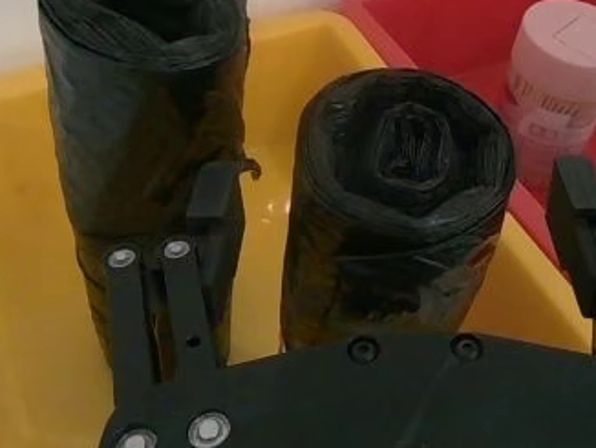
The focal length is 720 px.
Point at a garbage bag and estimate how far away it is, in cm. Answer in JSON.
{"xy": [403, 178], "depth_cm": 13.8}
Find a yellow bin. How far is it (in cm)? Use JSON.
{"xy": [24, 383], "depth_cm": 27.0}
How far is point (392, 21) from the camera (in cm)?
37.2
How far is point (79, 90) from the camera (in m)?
0.167
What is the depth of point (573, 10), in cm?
34.9
